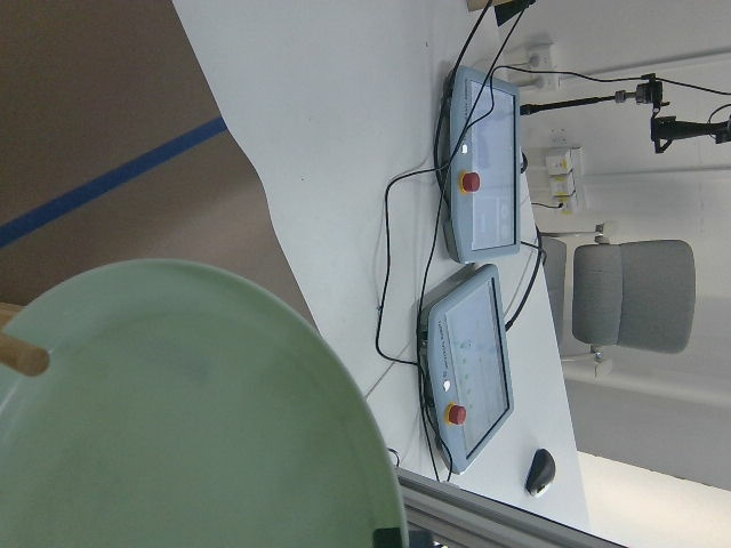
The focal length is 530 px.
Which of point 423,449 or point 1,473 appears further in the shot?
point 423,449

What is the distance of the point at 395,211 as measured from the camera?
0.717 m

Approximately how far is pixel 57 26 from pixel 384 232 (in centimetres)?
45.4

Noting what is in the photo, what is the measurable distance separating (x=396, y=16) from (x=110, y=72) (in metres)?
0.469

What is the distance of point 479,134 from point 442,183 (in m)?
0.109

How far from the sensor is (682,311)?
1.945m

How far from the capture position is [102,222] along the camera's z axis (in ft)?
1.071

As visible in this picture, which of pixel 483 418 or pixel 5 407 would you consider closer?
pixel 5 407

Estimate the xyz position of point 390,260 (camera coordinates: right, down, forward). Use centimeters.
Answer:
(3.3, -2.1, 71.2)

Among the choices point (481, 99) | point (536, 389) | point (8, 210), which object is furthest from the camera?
point (536, 389)

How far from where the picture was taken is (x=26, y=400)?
19.0 cm

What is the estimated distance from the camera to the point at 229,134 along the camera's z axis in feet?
1.279

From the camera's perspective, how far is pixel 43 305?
184mm

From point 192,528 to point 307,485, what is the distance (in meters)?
0.043

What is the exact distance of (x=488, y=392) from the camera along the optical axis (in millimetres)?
907

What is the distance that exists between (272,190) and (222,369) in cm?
37.3

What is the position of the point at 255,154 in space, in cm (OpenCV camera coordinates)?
(-11.0, -12.2, 53.1)

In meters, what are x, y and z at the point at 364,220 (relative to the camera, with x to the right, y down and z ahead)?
(-0.001, -0.070, 0.669)

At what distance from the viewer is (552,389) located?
1215 mm

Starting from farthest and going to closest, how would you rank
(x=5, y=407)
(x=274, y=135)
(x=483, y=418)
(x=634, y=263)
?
(x=634, y=263) → (x=483, y=418) → (x=274, y=135) → (x=5, y=407)

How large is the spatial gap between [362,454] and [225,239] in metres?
0.239

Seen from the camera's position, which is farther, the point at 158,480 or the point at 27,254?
the point at 27,254

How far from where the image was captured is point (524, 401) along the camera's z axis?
3.595 ft
